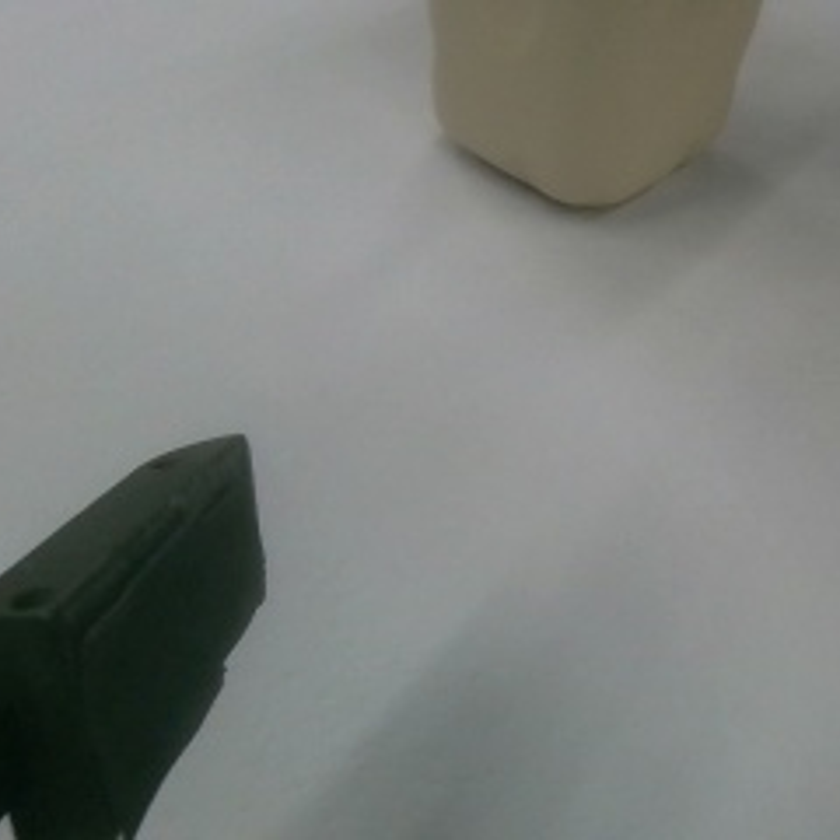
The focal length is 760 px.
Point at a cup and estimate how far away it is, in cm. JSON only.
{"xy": [589, 85], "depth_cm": 20.2}
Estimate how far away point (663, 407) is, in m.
0.191
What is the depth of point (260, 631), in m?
0.149
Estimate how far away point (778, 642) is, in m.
0.153
